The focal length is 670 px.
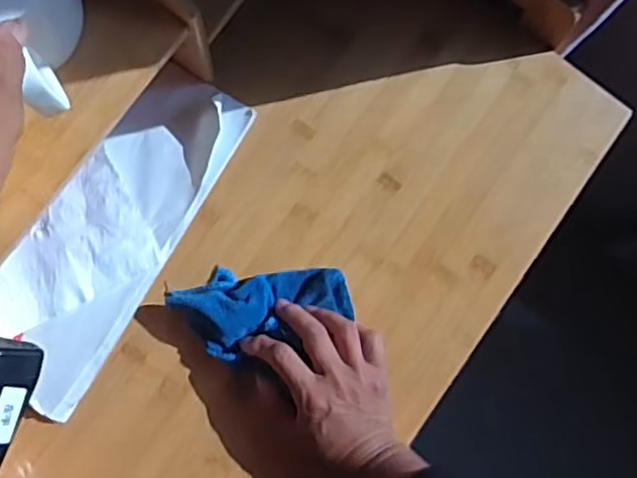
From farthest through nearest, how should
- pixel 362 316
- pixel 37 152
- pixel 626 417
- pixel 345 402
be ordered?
1. pixel 626 417
2. pixel 362 316
3. pixel 345 402
4. pixel 37 152

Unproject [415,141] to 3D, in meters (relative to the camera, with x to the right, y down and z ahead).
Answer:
(0.086, -0.086, 0.590)

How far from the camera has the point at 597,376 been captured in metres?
1.43

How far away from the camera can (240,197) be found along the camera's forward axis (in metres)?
0.57

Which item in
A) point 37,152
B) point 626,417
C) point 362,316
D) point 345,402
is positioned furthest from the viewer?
point 626,417

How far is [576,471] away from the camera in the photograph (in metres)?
1.57

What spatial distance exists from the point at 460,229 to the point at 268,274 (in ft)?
0.56

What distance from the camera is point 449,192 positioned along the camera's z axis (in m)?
0.59

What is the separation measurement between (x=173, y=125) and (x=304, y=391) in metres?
0.25

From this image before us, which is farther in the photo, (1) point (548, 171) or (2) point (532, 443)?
(2) point (532, 443)

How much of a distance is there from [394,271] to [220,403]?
183 mm

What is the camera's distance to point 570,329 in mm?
1439

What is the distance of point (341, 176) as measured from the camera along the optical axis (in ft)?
1.90

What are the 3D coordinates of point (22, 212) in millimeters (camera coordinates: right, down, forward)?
(-186, -17, 420)

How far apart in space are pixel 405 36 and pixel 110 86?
278 mm

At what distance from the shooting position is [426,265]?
1.894ft

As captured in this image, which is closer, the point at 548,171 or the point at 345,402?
the point at 345,402

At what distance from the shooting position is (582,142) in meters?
0.61

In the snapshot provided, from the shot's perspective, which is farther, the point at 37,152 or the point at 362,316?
the point at 362,316

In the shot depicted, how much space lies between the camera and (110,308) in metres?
0.54

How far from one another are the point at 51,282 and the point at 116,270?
0.166 ft

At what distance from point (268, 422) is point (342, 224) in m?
0.17

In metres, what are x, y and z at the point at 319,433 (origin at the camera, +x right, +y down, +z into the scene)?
(0.000, 0.147, 0.505)
